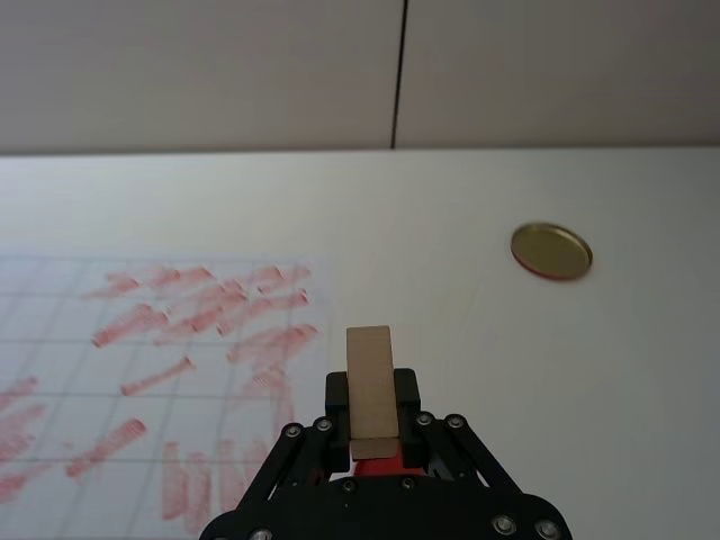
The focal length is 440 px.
Question: Of the spot at (673, 165) and the spot at (395, 291), which sits deeper in the scene?
Answer: The spot at (673, 165).

Question: Depth check: is the spot at (569, 246) in front of the spot at (633, 440) from the camera's point of view? Answer yes or no.
Answer: No.

Question: Can you tell me which is farther away, the spot at (88, 286) or the spot at (314, 396)?
Answer: The spot at (88, 286).

Question: At what distance from the camera does the spot at (20, 264) appear (cm)? Roughly is fine.
Answer: 34 centimeters.

Question: What's the length of the vector from the spot at (88, 286) to the spot at (395, 291) (cm)? Roughly is fine.
Answer: 23 centimeters.

